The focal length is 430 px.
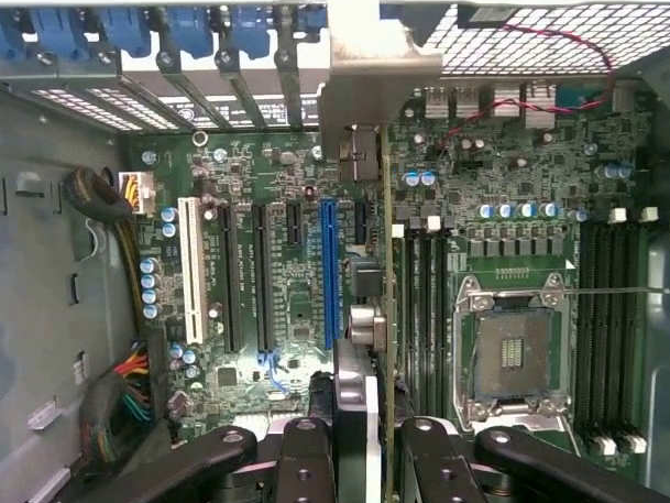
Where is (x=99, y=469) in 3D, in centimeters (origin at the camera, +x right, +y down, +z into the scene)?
(-10.7, 9.9, 19.4)

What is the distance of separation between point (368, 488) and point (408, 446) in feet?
0.08

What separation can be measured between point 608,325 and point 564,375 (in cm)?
4.3

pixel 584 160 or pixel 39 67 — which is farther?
pixel 584 160

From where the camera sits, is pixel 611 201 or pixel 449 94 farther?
pixel 611 201

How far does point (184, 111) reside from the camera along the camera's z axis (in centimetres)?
20.9

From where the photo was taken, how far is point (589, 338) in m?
0.28

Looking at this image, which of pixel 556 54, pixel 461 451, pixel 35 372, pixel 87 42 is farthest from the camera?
pixel 556 54

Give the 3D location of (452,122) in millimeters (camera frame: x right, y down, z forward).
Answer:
(71, -78, 263)

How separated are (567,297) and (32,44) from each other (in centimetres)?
29.8

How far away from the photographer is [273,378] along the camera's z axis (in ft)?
0.89

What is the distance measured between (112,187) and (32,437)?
0.450ft

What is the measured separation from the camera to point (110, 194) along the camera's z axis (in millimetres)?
221

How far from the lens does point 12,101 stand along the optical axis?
0.17 meters

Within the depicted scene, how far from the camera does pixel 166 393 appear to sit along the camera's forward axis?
26.1 cm

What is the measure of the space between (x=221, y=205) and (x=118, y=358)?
105 mm

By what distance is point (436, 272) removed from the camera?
270 mm

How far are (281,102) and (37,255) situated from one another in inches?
4.85

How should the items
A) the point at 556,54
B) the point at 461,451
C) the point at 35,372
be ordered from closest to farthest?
the point at 461,451 → the point at 35,372 → the point at 556,54

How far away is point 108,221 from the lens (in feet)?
0.67

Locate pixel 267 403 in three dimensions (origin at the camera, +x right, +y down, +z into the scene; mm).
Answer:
(-42, 96, 272)

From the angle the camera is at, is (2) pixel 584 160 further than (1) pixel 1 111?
Yes

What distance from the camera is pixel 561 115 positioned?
0.27 m
